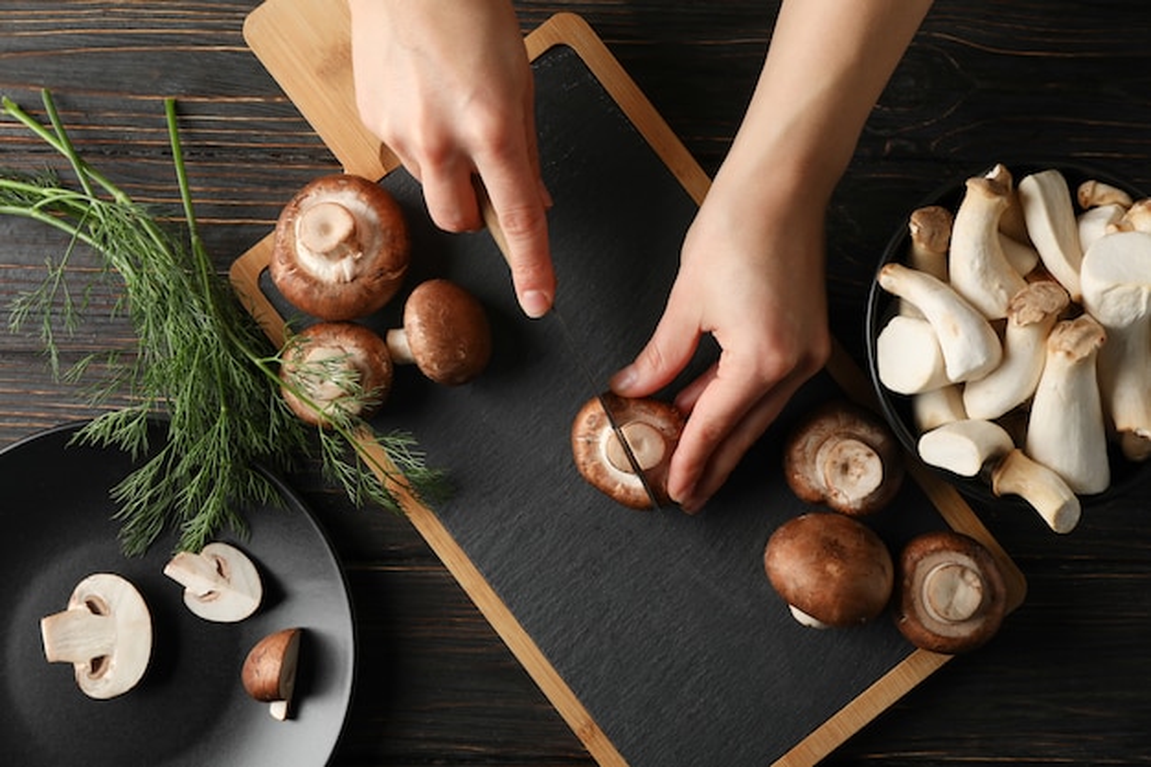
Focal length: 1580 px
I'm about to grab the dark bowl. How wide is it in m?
Measured across, the dark bowl comes to 0.148 m.
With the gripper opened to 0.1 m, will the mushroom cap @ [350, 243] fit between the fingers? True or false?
True.
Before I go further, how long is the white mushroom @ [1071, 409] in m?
Taking its longest dimension, the white mushroom @ [1071, 409] measures about 0.073 m.
